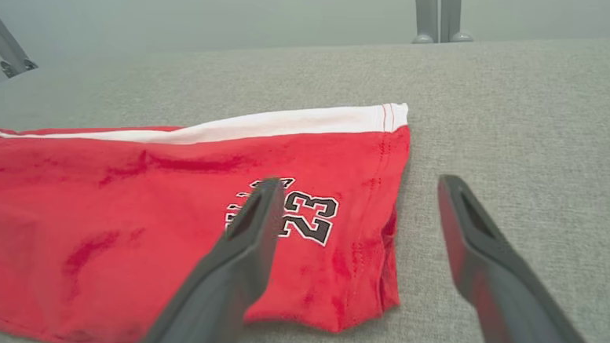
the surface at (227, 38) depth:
31.5 inches
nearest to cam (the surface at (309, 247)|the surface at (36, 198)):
the surface at (309, 247)
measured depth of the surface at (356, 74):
13.8 inches
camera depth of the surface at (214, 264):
3.2 inches
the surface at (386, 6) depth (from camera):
25.5 inches
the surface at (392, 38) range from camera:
26.9 inches
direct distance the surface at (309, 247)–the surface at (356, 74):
7.9 inches
